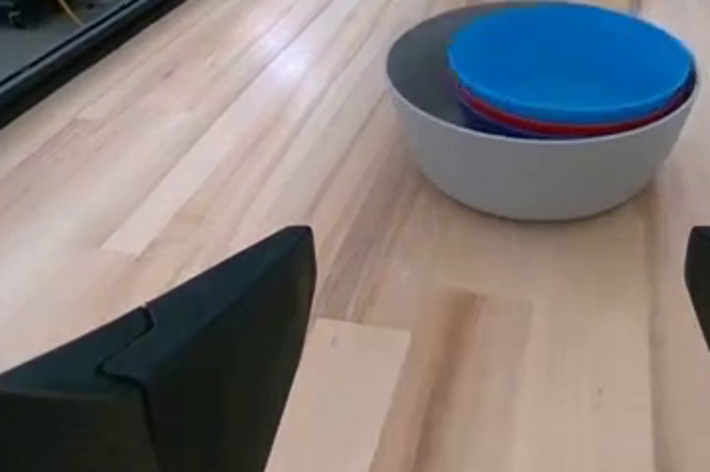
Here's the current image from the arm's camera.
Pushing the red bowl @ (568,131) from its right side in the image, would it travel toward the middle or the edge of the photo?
The middle.
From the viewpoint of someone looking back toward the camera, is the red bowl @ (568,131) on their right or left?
Left.
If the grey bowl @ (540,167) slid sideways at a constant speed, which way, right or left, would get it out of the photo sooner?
Right.
